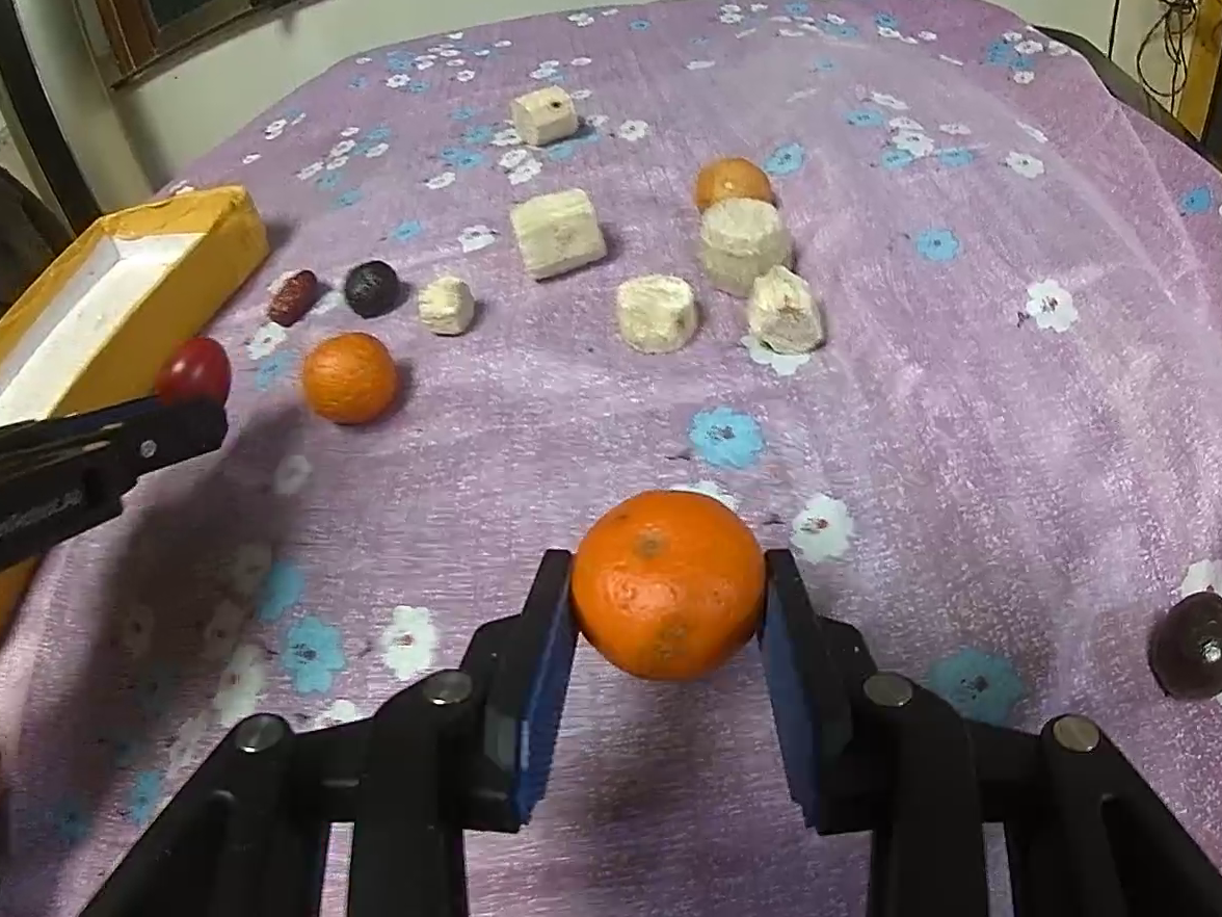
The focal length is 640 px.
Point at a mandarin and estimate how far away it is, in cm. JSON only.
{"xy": [667, 597], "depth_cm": 9.4}
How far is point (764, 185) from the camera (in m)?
0.247
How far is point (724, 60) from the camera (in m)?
0.414
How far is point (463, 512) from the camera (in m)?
0.178
